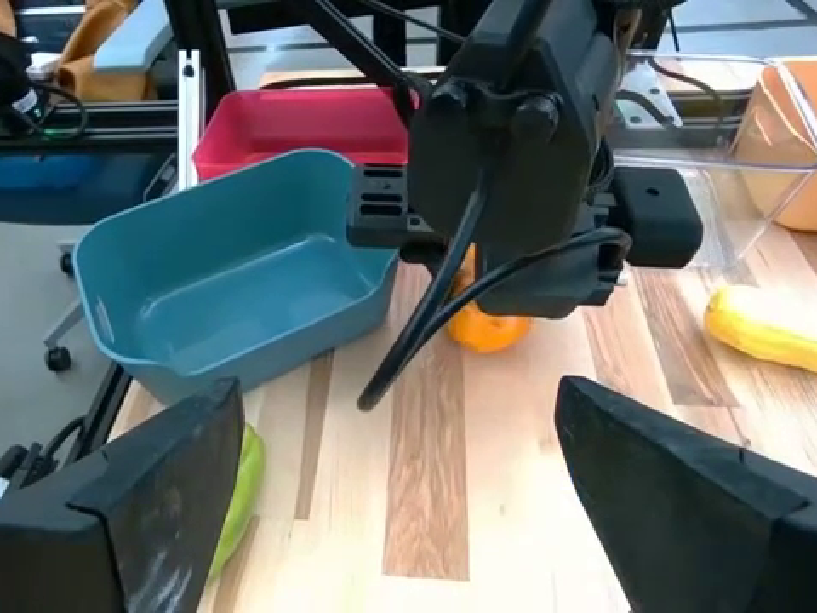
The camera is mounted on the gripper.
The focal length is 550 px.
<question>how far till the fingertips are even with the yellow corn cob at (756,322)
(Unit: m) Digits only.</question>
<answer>0.225</answer>
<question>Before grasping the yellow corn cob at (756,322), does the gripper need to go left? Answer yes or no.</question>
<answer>No.</answer>
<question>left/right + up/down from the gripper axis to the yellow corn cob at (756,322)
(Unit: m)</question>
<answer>right: 0.246 and down: 0.072</answer>
